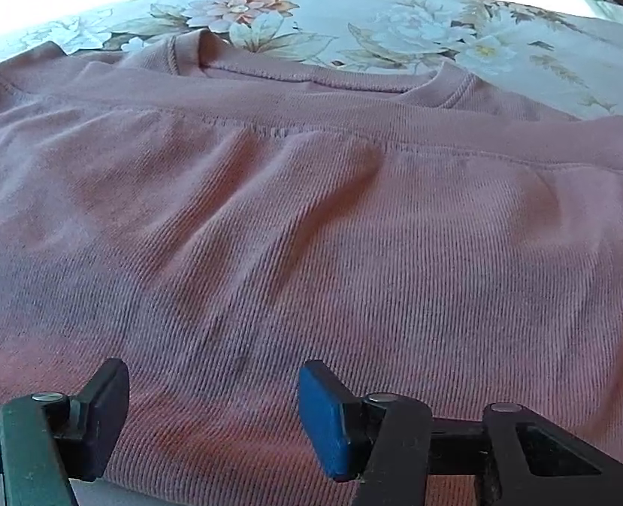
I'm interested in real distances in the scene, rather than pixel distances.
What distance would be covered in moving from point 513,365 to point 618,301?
0.216 feet

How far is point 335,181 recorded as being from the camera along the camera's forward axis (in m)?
0.253

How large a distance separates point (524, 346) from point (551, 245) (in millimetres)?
60

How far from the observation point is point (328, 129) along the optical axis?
0.940ft

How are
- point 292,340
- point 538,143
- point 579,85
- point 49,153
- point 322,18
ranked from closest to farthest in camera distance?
point 292,340 → point 49,153 → point 538,143 → point 579,85 → point 322,18

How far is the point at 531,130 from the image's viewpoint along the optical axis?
314mm

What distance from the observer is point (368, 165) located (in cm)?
26.6

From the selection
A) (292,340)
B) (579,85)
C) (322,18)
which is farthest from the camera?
(322,18)

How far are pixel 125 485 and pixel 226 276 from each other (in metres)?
0.089

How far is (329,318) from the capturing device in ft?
0.676

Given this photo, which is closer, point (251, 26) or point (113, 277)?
point (113, 277)

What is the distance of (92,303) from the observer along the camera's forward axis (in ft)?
0.692

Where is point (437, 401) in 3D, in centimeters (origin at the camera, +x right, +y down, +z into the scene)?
(4.5, 5.1, 18.9)

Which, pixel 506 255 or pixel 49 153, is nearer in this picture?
pixel 506 255

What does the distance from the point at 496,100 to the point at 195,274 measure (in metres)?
0.231

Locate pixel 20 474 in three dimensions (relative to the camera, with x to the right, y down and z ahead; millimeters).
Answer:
(-38, 31, 65)

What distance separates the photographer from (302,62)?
37.8 centimetres

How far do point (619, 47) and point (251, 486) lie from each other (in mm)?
480

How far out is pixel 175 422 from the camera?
0.179 m

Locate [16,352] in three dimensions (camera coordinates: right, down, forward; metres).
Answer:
(-0.112, 0.039, 0.194)

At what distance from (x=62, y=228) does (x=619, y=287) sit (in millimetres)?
250

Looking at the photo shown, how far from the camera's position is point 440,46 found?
1.339 ft

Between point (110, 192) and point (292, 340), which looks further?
point (110, 192)
